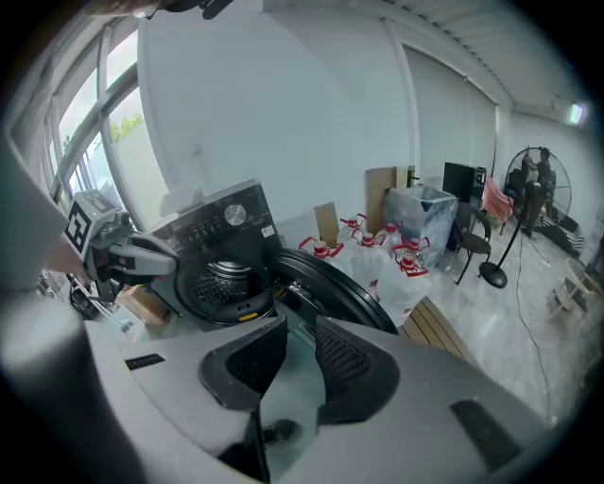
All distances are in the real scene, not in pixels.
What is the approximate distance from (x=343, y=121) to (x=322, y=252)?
111.2 cm

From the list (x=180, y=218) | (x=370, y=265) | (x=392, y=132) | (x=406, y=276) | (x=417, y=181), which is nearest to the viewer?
(x=180, y=218)

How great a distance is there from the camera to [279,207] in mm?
1239

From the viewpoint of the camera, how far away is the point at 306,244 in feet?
2.378

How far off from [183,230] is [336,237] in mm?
1282

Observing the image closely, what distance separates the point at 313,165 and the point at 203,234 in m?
1.017

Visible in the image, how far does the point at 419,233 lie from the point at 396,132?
0.998m

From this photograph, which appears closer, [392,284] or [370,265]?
[392,284]

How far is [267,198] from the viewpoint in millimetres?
1180

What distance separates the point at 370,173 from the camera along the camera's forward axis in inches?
47.48

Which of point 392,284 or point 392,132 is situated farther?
point 392,132

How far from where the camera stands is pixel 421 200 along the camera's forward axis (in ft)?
2.968

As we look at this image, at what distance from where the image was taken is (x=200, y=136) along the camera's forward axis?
820 mm

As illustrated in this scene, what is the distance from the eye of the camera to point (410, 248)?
2.744ft

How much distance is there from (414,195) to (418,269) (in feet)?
3.704

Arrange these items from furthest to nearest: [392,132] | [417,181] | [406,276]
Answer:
[417,181] > [392,132] > [406,276]

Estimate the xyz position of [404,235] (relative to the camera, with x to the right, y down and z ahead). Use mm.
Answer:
(954, -60, 1170)

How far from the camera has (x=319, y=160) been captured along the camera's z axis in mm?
1092

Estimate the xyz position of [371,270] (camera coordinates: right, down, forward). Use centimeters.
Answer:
(43.0, 17.6, 81.5)

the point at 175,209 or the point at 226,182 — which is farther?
the point at 226,182

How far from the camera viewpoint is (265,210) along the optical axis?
17.95 inches

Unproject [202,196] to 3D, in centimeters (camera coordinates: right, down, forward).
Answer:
(-38.6, -18.0, 47.7)

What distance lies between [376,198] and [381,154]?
1.416 feet
